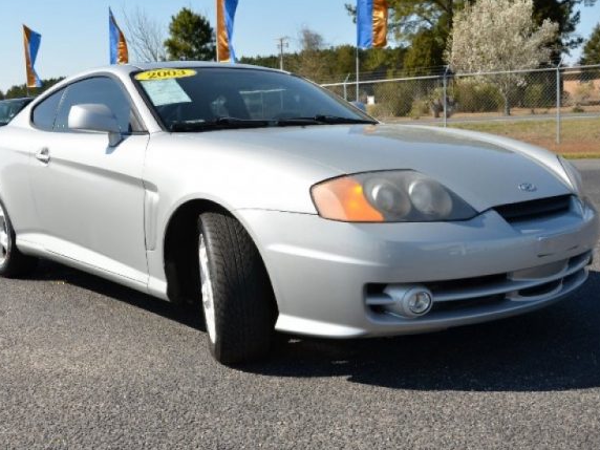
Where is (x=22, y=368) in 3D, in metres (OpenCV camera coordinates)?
(-1.24, 0.64, 3.54)

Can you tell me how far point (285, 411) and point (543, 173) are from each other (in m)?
1.63

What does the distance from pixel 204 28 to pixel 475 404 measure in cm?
5465

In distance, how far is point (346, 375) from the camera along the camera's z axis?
3.35 meters

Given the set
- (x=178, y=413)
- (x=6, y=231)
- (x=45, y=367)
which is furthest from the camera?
(x=6, y=231)

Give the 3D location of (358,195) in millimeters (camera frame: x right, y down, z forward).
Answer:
(223, -113, 3101)

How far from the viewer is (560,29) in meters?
53.4

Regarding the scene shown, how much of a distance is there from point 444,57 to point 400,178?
48.4 metres

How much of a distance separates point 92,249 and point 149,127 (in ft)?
2.52

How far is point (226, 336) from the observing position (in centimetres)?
332

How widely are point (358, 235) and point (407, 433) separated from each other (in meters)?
0.74

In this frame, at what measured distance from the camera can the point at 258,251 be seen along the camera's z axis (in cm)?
331

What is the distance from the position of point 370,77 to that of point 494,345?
2322 inches

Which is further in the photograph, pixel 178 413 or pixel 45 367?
pixel 45 367

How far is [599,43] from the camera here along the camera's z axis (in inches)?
2165

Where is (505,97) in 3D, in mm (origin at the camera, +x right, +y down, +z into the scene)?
(6261, -3914, 24940)

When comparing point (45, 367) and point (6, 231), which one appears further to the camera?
point (6, 231)

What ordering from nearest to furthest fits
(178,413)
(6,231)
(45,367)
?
(178,413) → (45,367) → (6,231)

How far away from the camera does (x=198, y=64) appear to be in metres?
4.65

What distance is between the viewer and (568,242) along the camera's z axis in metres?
3.40

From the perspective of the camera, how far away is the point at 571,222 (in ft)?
11.4

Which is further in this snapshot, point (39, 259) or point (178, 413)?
point (39, 259)

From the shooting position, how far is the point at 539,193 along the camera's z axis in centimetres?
347
